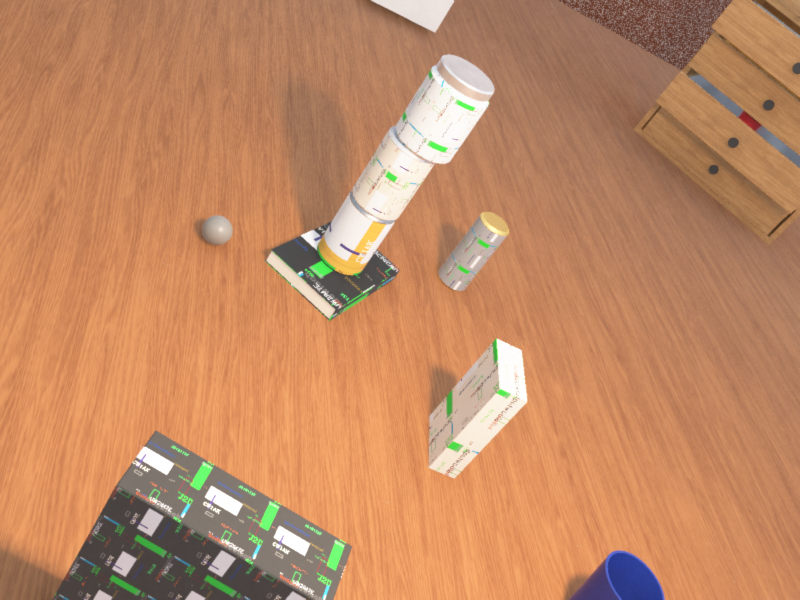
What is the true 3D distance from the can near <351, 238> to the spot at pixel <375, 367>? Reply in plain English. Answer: Estimated: 18.0 cm.
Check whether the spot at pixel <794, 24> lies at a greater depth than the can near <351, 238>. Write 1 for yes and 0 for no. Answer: 1
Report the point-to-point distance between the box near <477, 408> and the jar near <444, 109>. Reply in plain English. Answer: It comes to 36.2 cm.
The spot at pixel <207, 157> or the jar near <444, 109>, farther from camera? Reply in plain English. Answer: the spot at pixel <207, 157>
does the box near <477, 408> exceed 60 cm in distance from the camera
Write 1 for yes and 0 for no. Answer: 1
